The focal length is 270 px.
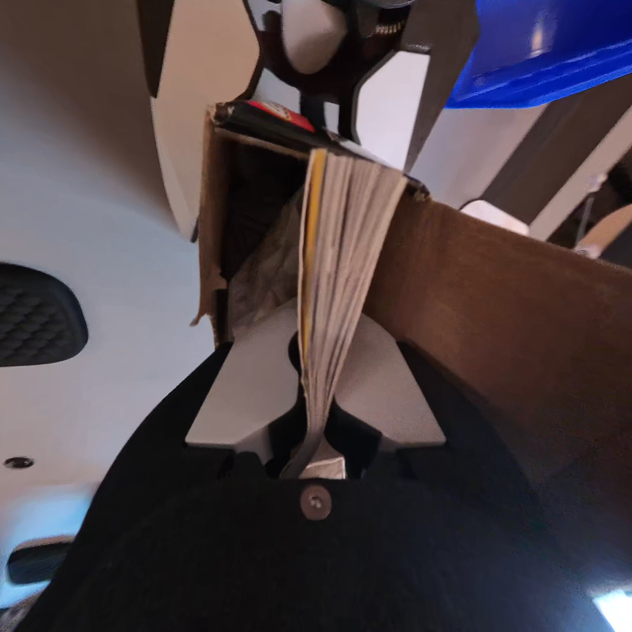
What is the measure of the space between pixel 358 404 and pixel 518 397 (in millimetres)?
46

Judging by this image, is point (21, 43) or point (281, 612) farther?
point (21, 43)

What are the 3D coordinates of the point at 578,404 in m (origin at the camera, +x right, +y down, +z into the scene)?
(0.064, 0.022, 0.065)

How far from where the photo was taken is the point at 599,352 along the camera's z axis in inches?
2.37

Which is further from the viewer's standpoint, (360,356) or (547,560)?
(360,356)

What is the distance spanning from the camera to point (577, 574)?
67 mm

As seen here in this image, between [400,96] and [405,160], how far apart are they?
0.022 meters

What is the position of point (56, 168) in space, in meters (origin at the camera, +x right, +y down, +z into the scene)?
(-0.235, -0.134, 0.240)

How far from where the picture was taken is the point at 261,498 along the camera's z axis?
0.164 feet

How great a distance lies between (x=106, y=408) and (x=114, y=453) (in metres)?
0.127

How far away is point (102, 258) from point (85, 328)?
9.7 cm

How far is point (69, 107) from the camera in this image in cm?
22.1

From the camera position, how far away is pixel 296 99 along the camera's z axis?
0.860 feet

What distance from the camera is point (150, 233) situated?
0.292 metres

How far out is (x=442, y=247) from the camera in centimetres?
8.9

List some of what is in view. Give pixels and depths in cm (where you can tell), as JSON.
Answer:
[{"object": "instruction booklet", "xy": [338, 239], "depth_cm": 6.4}, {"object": "blue bin", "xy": [547, 51]}]

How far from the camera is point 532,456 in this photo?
74 millimetres

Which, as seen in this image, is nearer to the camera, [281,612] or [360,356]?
[281,612]
